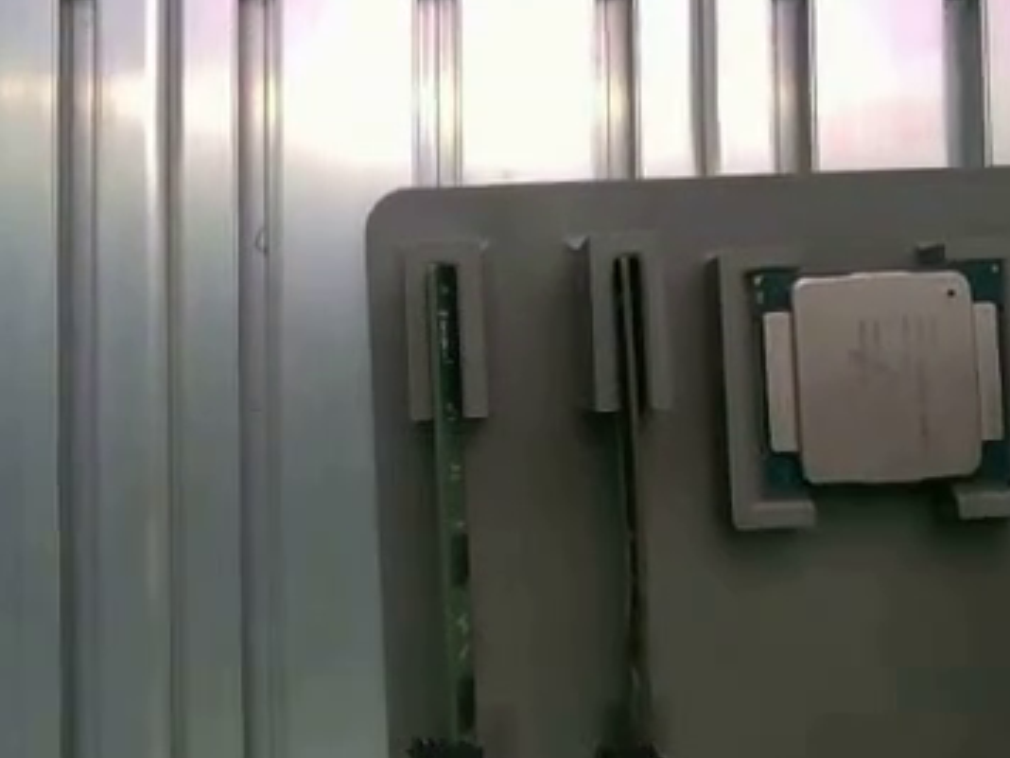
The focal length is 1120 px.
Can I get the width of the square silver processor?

It's about 37 mm across.

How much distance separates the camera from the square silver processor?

227 mm.

